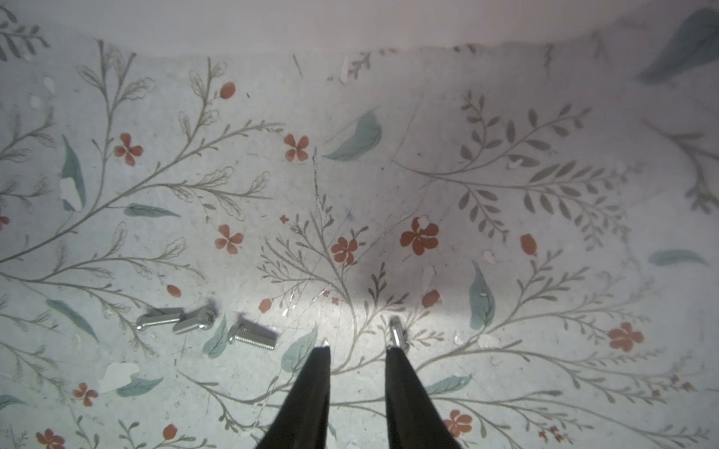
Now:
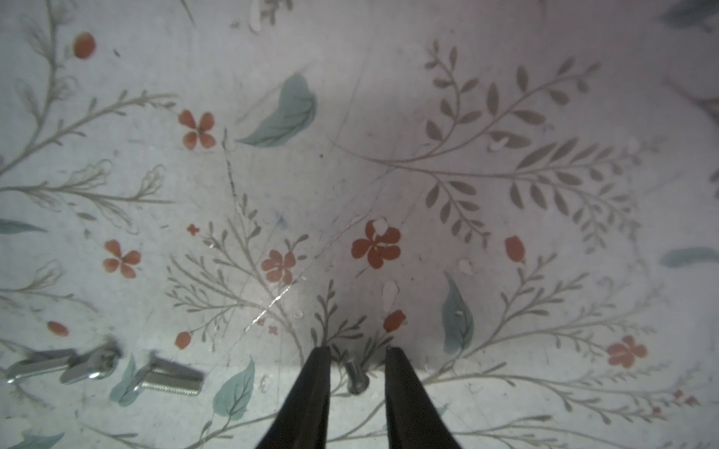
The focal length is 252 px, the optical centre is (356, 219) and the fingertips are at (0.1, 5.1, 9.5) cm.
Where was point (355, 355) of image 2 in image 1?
[398, 326]
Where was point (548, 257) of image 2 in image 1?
[556, 252]
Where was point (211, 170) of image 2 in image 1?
[302, 176]
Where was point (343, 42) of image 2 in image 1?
[403, 91]
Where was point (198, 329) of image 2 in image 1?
[277, 297]
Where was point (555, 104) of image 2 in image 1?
[558, 136]
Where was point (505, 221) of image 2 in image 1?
[520, 222]
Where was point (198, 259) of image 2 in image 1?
[284, 241]
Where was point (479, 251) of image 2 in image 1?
[500, 245]
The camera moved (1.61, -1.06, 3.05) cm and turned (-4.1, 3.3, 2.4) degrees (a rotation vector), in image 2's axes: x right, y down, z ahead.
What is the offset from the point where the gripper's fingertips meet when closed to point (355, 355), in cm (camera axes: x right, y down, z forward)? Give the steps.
Match in image 1: (398, 326)
Lens distortion: small
Corrected for the turn = (398, 326) rotated by (4.1, -3.3, -2.4) degrees = (386, 303)
Disparity in y = 303 - 355 = -52 px
Pixels from centre = 303 - 219 = 84 px
Depth = (focal length * move down - pixels from centre * move ahead) / disparity = (252 * (-1.06) - 84 * 3.05) / (-52) = (-267.12 - 256.2) / (-52) = -523.32 / (-52) = 10.1 cm
Right of the camera ≈ 0.0 cm
Down from the camera ≈ 5.1 cm
Offset = (right, down, depth) - fingertips = (0.0, 5.1, 10.1) - (0.1, 5.1, 9.5) = (-0.1, 0.0, 0.6) cm
Between the fingers? maybe
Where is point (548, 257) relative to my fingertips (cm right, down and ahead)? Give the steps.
Match in image 1: (556, 252)
Lens distortion: small
Corrected for the turn = (556, 252) rotated by (4.1, -3.3, -2.4) degrees = (533, 225)
Disparity in y = 225 - 257 = -32 px
Pixels from centre = 225 - 219 = 6 px
Depth = (focal length * move down - pixels from centre * move ahead) / disparity = (252 * (-1.06) - 6 * 3.05) / (-32) = (-267.12 - 18.3) / (-32) = -285.42 / (-32) = 8.9 cm
Right of the camera = (x - centre x) * depth / focal length = (548 - 356) * 8.9 / 252 = 6.8 cm
Down from the camera = (y - centre y) * depth / focal length = (257 - 219) * 8.9 / 252 = 1.3 cm
Offset = (right, down, depth) - fingertips = (6.8, 1.3, 8.9) - (0.1, 5.1, 9.5) = (6.7, -3.8, -0.6) cm
Between the fingers? no
